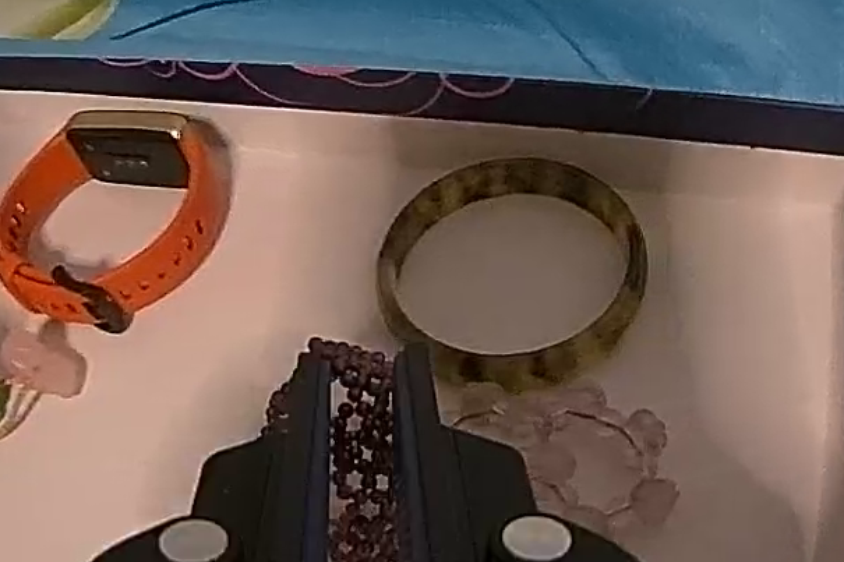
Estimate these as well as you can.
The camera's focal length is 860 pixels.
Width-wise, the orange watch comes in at 7 cm.
